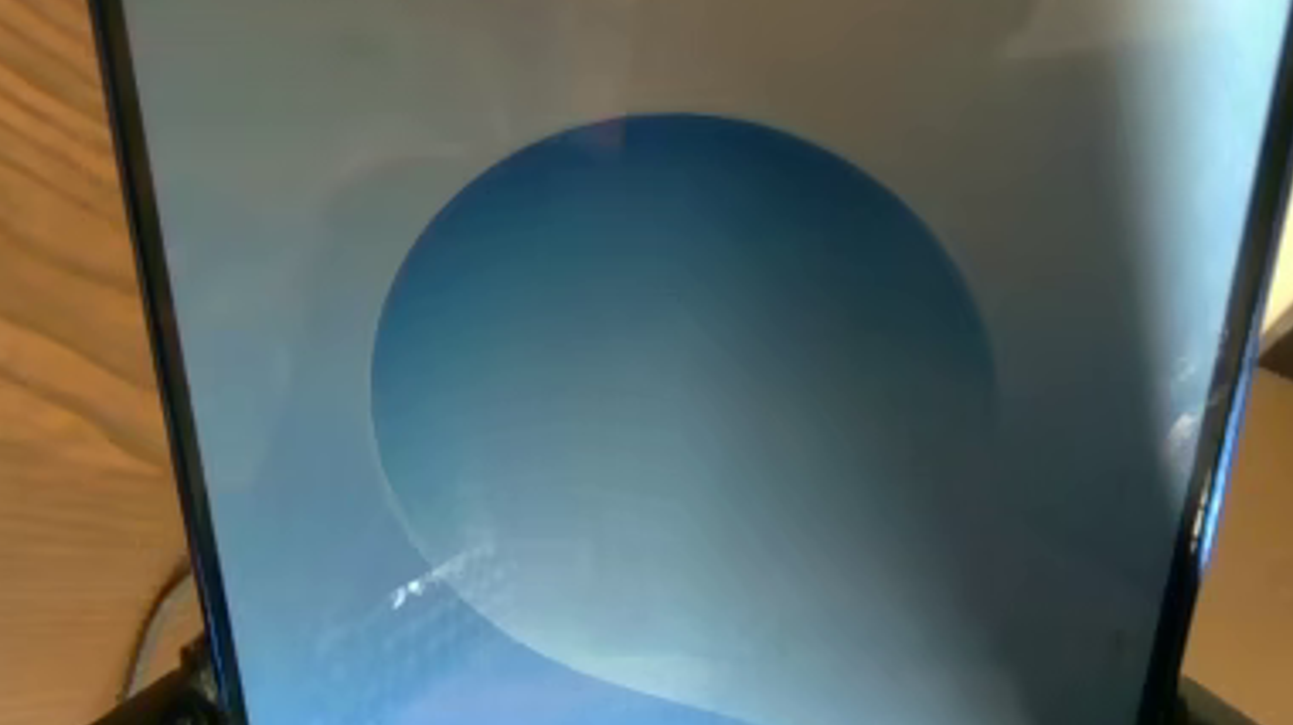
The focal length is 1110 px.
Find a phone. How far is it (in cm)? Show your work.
Pixel: (716, 69)
Edges: (154, 343), (1250, 343)
Apparent span = 1250 − 154 = 1096 px
True span ≈ 7.4 cm
Distance from the camera = focal length × true span ÷ apparent span = 1110 × 7.4 ÷ 1096 = 7.5 cm
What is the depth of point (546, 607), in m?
0.082
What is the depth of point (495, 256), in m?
0.074
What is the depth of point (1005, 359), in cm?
7.4
